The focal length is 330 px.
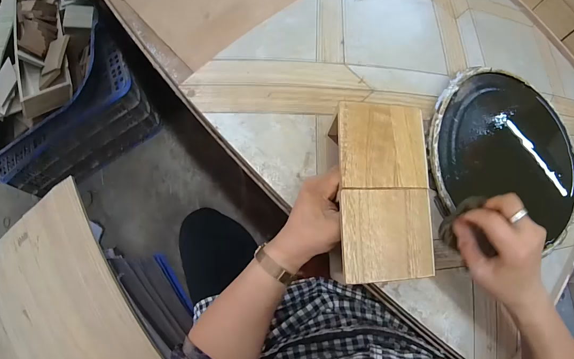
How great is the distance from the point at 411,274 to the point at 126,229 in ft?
3.392

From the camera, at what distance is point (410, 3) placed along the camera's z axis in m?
0.457

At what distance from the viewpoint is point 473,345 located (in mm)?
344

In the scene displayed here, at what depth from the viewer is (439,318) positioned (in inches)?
13.85

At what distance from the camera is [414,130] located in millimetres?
311

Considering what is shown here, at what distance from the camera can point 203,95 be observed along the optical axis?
0.410 metres

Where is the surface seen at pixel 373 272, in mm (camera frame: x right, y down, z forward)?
(75, 85, 280)

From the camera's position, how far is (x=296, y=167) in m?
0.390

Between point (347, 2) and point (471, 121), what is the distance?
0.262 m

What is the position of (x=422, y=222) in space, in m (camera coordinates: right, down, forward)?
(0.128, 0.042, 0.292)

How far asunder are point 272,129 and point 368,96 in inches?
5.28

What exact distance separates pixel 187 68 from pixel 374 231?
1.093ft

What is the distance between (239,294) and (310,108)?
23.6 cm

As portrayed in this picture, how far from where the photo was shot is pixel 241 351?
0.309 metres

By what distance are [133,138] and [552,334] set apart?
1240 millimetres

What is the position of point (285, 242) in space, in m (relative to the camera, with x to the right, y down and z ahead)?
(-0.003, 0.064, 0.330)

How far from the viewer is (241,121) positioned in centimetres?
40.1

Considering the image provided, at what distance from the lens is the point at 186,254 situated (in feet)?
1.941
